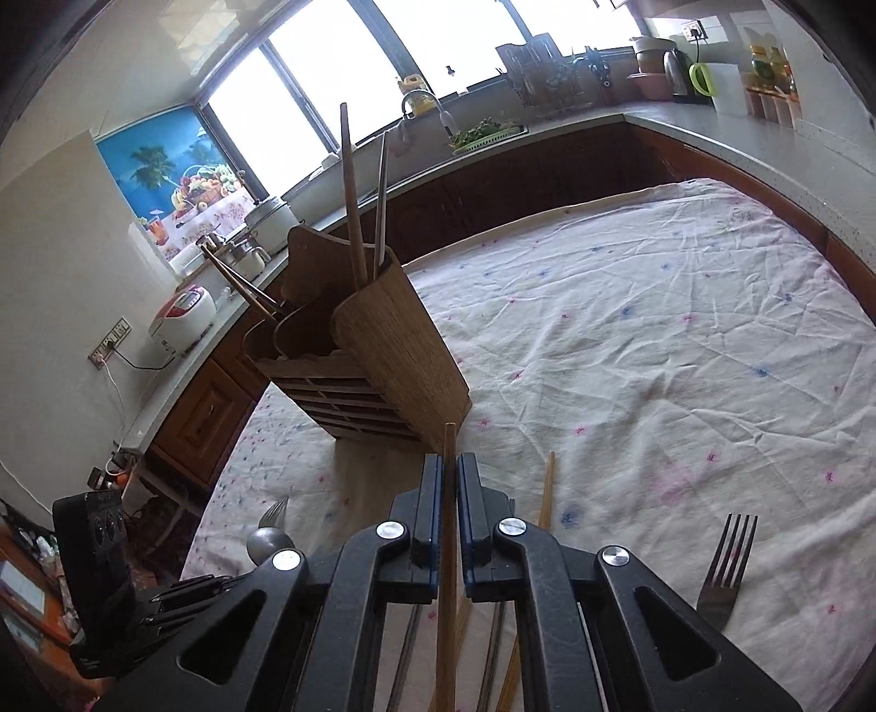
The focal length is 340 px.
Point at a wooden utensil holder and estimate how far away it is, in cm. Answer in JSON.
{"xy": [390, 384], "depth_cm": 20.0}
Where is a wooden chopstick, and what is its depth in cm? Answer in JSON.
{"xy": [354, 228], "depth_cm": 16.6}
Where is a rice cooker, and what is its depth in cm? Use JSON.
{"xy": [180, 322], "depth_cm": 98.0}
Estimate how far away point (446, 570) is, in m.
0.103
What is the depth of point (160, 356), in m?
1.113
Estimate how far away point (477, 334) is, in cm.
33.5
